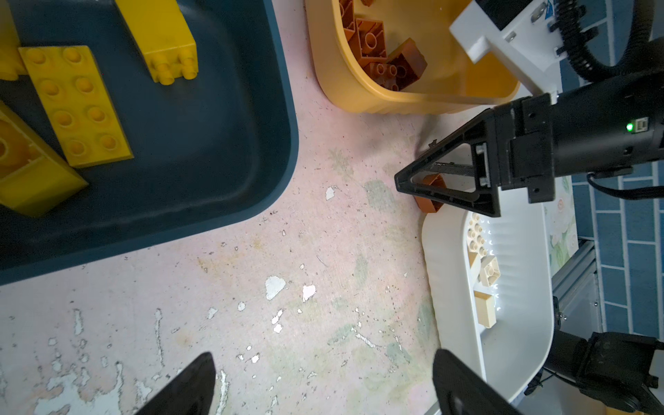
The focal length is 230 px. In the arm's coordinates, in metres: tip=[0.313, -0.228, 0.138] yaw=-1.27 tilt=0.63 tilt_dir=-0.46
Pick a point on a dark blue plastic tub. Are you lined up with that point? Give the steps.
Dark blue plastic tub: pixel (211, 130)
Spot straight below the gripper: (258, 280)
Error right in the picture ≈ -0.036 m
Error up in the picture ≈ 0.117 m
Picture right, in the arm's axes = (cos(yaw), sin(yaw)) = (cos(-1.27), sin(-1.27)) = (0.296, -0.955)
Picture up, in the arm's axes = (-sin(yaw), cos(yaw)) = (0.955, 0.296)
Move = error right × picture right + error up × picture up = -0.036 × (0.296, -0.955) + 0.117 × (0.955, 0.296) = (0.101, 0.069) m
Target = tip + move = (0.313, -0.228) + (0.101, 0.069) = (0.414, -0.159) m
Distance to move = √(0.101² + 0.069²) = 0.122 m
Lined up (within 0.02 m)? 0.122 ≥ 0.02, so no
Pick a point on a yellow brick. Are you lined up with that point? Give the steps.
Yellow brick: pixel (63, 71)
Spot straight below the gripper: (258, 280)
Error right in the picture ≈ -0.114 m
Error up in the picture ≈ 0.135 m
Picture right, in the arm's axes = (cos(yaw), sin(yaw)) = (cos(-1.27), sin(-1.27)) = (0.296, -0.955)
Picture up, in the arm's axes = (-sin(yaw), cos(yaw)) = (0.955, 0.296)
Move = error right × picture right + error up × picture up = -0.114 × (0.296, -0.955) + 0.135 × (0.955, 0.296) = (0.095, 0.149) m
Target = tip + move = (0.313, -0.228) + (0.095, 0.149) = (0.408, -0.079) m
Distance to move = √(0.095² + 0.149²) = 0.177 m
Lined up (within 0.02 m)? 0.177 ≥ 0.02, so no
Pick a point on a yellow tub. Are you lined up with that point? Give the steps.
Yellow tub: pixel (457, 85)
Spot straight below the gripper: (258, 280)
Error right in the picture ≈ 0.254 m
Error up in the picture ≈ 0.212 m
Picture right, in the arm's axes = (cos(yaw), sin(yaw)) = (cos(-1.27), sin(-1.27)) = (0.296, -0.955)
Picture up, in the arm's axes = (-sin(yaw), cos(yaw)) = (0.955, 0.296)
Move = error right × picture right + error up × picture up = 0.254 × (0.296, -0.955) + 0.212 × (0.955, 0.296) = (0.278, -0.180) m
Target = tip + move = (0.313, -0.228) + (0.278, -0.180) = (0.591, -0.408) m
Distance to move = √(0.278² + (-0.180)²) = 0.331 m
Lined up (within 0.02 m)? 0.331 ≥ 0.02, so no
